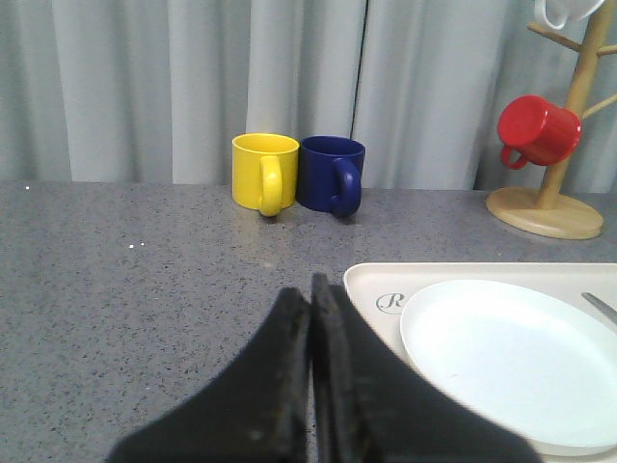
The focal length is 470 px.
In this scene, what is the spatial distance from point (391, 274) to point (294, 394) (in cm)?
42.6

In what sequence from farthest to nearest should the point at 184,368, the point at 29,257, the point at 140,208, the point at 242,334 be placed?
the point at 140,208 → the point at 29,257 → the point at 242,334 → the point at 184,368

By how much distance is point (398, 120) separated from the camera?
683 millimetres

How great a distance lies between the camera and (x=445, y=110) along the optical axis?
0.681 meters

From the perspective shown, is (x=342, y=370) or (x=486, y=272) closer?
(x=342, y=370)

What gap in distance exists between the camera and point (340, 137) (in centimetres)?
67.2

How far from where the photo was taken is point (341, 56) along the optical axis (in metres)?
0.631

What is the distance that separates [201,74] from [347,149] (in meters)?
0.221

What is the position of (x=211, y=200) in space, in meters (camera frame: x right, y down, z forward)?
(-0.132, -0.013, 0.640)

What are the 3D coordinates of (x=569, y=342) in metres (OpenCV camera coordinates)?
(0.221, 0.113, 0.405)

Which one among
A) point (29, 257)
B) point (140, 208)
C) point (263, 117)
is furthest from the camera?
point (263, 117)

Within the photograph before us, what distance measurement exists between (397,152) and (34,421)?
55.2 centimetres

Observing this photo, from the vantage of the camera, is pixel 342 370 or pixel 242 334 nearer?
pixel 342 370

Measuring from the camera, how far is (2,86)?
62.4 cm

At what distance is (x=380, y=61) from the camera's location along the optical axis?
0.637 meters

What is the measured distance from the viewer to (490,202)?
2.216ft

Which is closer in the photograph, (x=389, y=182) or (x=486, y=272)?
(x=486, y=272)

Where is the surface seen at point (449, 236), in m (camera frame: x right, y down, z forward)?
(0.174, 0.033, 0.587)

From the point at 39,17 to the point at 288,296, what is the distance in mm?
651

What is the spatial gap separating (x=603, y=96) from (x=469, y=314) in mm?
477

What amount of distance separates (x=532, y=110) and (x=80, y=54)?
559 millimetres

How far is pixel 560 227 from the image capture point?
60.8 centimetres

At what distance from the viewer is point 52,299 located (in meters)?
0.421
